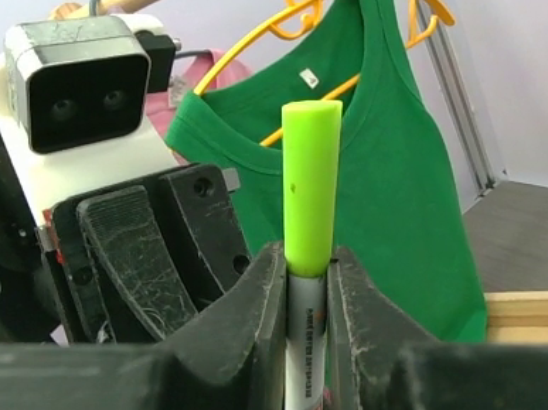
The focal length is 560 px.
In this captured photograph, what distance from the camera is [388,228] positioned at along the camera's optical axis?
57.1 centimetres

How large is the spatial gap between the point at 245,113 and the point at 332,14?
5.26 inches

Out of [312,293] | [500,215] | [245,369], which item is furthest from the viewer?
[500,215]

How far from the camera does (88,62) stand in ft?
0.621

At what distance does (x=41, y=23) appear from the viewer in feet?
0.647

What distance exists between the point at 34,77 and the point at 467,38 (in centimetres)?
87.8

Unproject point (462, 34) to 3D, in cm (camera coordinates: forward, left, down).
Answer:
(92.7, -32.4, -29.4)

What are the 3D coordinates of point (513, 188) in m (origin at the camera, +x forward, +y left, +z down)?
(0.981, -0.436, -0.030)

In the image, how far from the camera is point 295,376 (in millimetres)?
142

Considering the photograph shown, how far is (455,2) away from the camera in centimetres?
90.0

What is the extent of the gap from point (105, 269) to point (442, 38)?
0.894m

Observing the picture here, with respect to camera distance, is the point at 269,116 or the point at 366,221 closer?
the point at 269,116

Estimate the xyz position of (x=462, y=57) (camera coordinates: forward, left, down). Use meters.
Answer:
(0.957, -0.334, -0.263)

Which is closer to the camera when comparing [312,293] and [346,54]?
[312,293]

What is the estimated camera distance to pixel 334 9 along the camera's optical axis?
52.0 centimetres

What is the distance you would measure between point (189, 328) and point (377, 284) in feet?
1.652

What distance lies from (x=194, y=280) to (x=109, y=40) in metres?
0.090

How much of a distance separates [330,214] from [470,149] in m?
0.998

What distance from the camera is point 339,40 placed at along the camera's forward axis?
0.524m

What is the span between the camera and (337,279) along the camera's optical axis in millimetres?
114

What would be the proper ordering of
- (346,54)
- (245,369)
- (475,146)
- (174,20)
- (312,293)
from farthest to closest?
(475,146), (174,20), (346,54), (312,293), (245,369)

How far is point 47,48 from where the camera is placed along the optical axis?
0.617 feet

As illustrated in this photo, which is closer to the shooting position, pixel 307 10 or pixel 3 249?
pixel 3 249
